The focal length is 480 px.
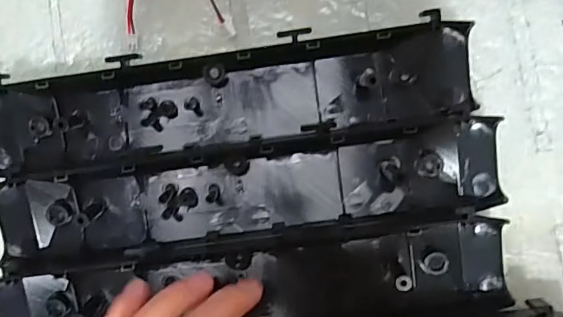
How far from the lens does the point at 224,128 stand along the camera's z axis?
0.881ft

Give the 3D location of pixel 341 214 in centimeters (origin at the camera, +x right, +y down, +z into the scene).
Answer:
(3.2, 3.1, 26.3)

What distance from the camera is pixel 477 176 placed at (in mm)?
260

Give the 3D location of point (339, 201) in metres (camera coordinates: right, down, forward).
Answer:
(0.032, 0.024, 0.263)

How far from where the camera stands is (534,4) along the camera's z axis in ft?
0.899

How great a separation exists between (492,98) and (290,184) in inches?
4.82

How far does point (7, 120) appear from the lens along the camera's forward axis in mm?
264

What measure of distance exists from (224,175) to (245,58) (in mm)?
66

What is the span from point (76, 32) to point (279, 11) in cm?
12.2

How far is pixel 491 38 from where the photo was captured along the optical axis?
0.274m

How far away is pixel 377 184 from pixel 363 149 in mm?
20

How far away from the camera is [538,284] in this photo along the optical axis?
261 mm

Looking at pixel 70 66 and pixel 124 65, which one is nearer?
pixel 124 65

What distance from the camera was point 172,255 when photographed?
9.65 inches

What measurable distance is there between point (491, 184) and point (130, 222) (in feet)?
0.654

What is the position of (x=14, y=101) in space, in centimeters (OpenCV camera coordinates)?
(-15.1, -3.2, 26.3)

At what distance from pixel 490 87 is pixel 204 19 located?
16.7cm

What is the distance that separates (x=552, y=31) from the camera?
0.893 feet

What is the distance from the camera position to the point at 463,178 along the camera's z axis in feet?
0.853
